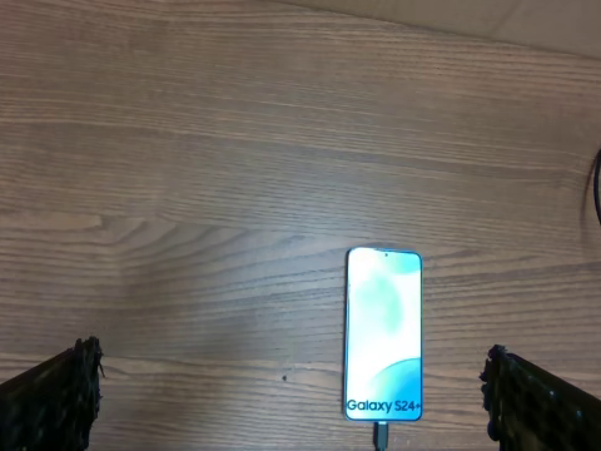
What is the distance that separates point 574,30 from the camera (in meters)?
0.463

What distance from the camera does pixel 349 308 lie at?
38.2cm

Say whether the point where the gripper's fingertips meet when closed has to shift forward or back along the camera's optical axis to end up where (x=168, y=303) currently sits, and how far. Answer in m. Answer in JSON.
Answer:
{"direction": "forward", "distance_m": 0.266}

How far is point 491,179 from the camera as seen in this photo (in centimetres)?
44.5

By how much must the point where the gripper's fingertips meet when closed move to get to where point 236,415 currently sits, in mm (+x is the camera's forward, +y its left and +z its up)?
(259, 55, -132)

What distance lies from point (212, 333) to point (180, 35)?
29.9 cm

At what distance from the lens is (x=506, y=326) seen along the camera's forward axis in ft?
1.362

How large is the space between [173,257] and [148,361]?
0.303 ft

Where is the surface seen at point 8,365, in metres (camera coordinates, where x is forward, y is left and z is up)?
(0.330, 0.242, -0.115)

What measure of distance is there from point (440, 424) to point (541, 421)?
35.2cm

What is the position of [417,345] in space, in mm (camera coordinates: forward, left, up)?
(385, -111, -113)

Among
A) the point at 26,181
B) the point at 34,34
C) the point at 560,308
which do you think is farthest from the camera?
the point at 560,308

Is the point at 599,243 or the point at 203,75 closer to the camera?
the point at 203,75

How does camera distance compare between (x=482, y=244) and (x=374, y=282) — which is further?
(x=482, y=244)

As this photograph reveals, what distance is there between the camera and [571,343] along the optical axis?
1.393 feet

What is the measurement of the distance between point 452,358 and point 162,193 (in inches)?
12.69

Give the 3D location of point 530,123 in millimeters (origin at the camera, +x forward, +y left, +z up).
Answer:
(468, -264, 117)

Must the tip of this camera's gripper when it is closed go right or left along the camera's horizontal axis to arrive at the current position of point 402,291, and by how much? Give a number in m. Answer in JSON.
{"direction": "right", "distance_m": 0.100}

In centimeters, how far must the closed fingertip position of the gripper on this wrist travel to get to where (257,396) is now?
29.2

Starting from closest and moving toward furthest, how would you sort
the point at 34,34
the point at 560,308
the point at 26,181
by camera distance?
1. the point at 26,181
2. the point at 34,34
3. the point at 560,308

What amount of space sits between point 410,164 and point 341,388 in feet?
0.772

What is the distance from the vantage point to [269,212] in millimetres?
394

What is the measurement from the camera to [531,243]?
0.438 meters

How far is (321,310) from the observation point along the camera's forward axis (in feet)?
1.263

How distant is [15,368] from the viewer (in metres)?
0.330

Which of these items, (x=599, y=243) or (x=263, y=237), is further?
(x=599, y=243)

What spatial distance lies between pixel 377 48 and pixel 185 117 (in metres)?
0.224
